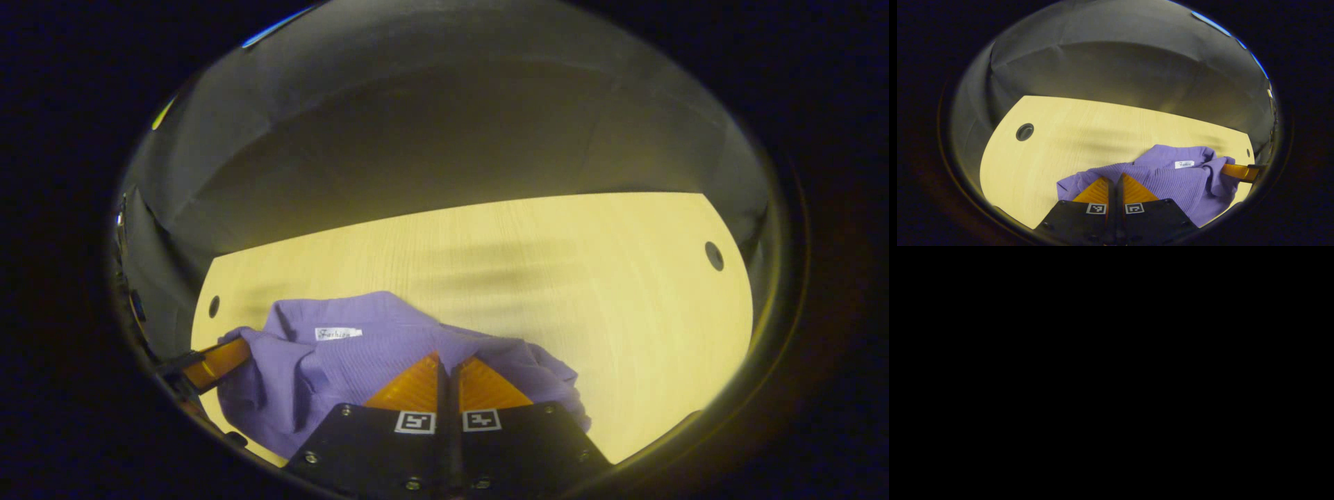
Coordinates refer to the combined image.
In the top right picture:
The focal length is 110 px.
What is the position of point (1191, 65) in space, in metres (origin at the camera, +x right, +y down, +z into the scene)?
(0.166, -0.149, 0.159)

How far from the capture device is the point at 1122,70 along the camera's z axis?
8.45 inches

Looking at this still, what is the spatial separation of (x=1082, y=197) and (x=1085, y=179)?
0.062m

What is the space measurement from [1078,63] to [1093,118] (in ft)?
0.519

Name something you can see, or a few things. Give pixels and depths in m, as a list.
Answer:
- purple knit garment (1170, 181): 0.138 m

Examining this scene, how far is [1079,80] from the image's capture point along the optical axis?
0.821ft

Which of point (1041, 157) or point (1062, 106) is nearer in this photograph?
point (1041, 157)

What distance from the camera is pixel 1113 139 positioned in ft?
0.726

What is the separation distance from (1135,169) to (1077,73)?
0.880ft

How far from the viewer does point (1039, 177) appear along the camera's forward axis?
14.5 centimetres

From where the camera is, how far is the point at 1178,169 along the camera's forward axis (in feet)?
0.505

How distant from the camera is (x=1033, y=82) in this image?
0.854 feet

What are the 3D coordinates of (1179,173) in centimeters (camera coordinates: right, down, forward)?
(10.8, 9.2, 14.7)

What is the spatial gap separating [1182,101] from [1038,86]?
44.3 cm

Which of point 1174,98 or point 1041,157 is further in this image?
point 1174,98

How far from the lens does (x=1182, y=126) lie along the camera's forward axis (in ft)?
0.856

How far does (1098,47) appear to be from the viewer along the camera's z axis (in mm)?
172

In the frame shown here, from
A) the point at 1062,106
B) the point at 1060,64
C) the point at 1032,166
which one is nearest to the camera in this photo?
the point at 1032,166
